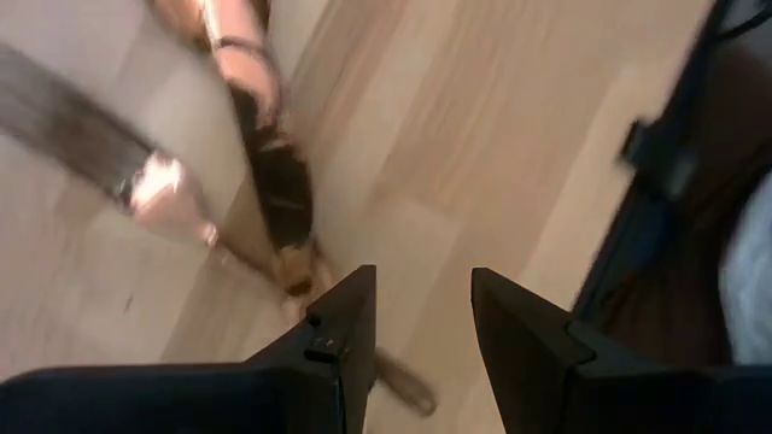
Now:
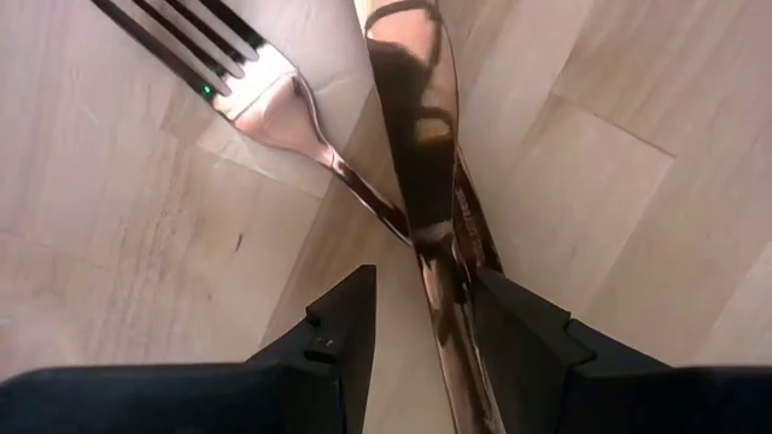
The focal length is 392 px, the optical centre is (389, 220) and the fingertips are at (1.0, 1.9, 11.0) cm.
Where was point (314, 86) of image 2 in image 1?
[200, 181]
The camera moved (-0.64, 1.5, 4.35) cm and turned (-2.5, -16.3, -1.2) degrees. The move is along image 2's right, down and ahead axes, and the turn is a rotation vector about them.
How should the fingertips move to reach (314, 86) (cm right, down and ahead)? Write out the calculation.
In image 1: (200, 181)
Lens distortion: small
With the camera's turn undone = (200, 181) rotated by (2.5, 16.3, 1.2) degrees = (324, 165)
Disparity in y = 165 − 86 = 79 px
Pixels from centre = 165 − 220 = -55 px
Depth = (focal length × move down − pixels from centre × move ahead) / disparity = (392 × 1.5 − (-55) × 4.35) / 79 = (588 − (-239.25)) / 79 = 827.25 / 79 = 10.5 cm
Right of the camera = (x − centre x) × depth / focal length = (314 − 389) × 10.5 / 392 = -2.0 cm
Down from the camera = (y − centre y) × depth / focal length = (86 − 220) × 10.5 / 392 = -3.6 cm
Offset = (right, down, depth) − fingertips = (-2.0, -3.6, 10.5) − (1.0, 1.9, 11.0) = (-3.0, -5.5, -0.5) cm
Would closing now pinch that exact spot? no
